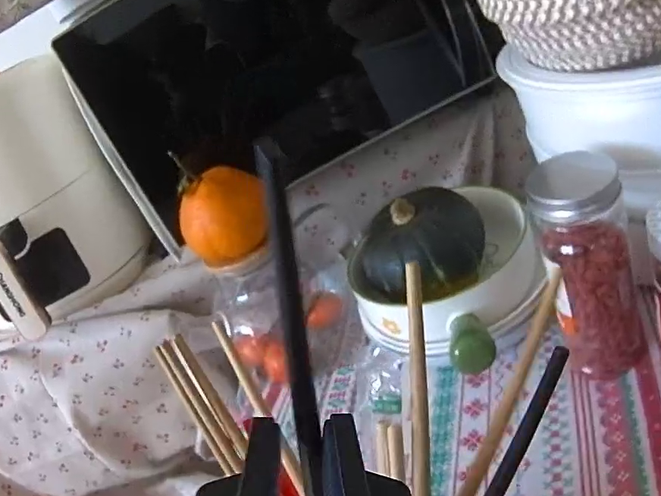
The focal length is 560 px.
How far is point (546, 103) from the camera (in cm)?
34.1
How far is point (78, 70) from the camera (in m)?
0.455
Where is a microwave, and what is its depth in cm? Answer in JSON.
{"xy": [315, 20], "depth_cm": 49.0}
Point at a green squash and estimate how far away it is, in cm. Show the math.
Location: (433, 230)
Endpoints: (361, 270), (483, 223)
Apparent span = √((483 − 361)² + (270 − 223)²) = 131 px
True span ≈ 10.3 cm
Depth = focal length × true span / apparent span = 560 × 10.3 / 131 = 44.0 cm
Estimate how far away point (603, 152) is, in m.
0.320
